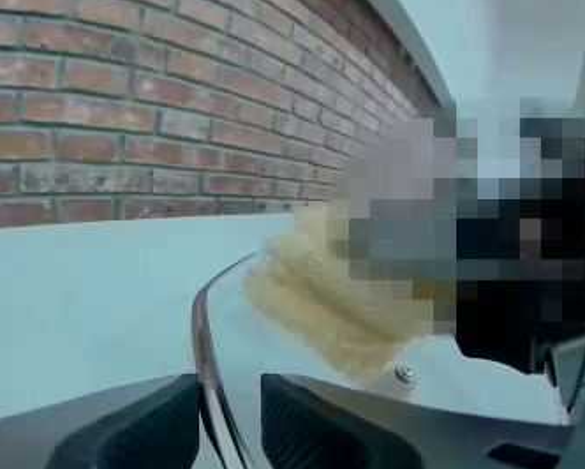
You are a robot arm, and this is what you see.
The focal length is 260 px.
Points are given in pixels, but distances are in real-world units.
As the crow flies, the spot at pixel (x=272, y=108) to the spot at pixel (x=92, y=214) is 48.4 cm.
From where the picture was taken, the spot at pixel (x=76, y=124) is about 32.7 cm away.
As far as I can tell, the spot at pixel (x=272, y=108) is 63.7 cm from the camera.
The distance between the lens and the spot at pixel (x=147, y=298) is 22.8 cm.
